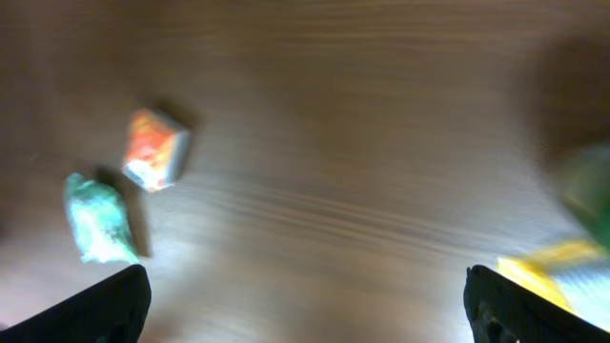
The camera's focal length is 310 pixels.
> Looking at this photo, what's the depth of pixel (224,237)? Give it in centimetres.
36.1 centimetres from the camera.
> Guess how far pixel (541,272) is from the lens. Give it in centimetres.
25.2 centimetres.
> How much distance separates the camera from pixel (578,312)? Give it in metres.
Maybe 0.251 metres.
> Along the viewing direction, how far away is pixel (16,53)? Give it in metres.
Its depth is about 0.385 metres.
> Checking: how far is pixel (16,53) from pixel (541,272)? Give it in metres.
roughly 0.616 metres
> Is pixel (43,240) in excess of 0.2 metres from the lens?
yep
